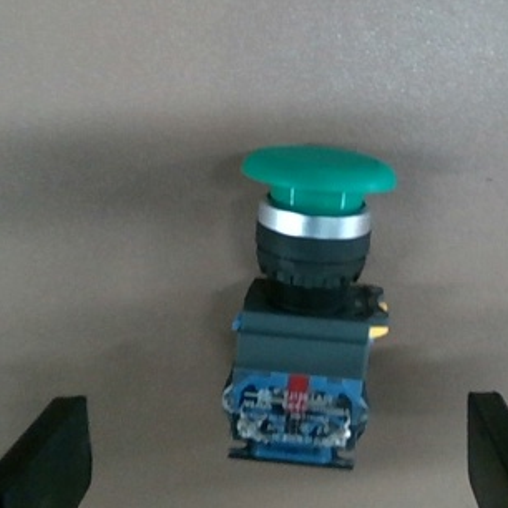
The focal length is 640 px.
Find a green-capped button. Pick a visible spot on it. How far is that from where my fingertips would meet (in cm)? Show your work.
Where the fingertips would meet: pixel (278, 405), depth: about 16.4 cm
Green-capped button: pixel (319, 181), depth: about 15.9 cm
Forward = object depth - fingertip depth = 15.9 - 16.4 = -0.5 cm
Right of the fingertips: about 1.1 cm
Down from the fingertips: about -5.7 cm
Total distance = sqrt(forward^2 + right^2 + down^2) = sqrt((-0.5)^2 + 1.1^2 + (-5.7)^2) = 5.8 cm
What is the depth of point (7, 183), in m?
0.184
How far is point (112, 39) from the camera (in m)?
0.180
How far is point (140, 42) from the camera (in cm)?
18.0
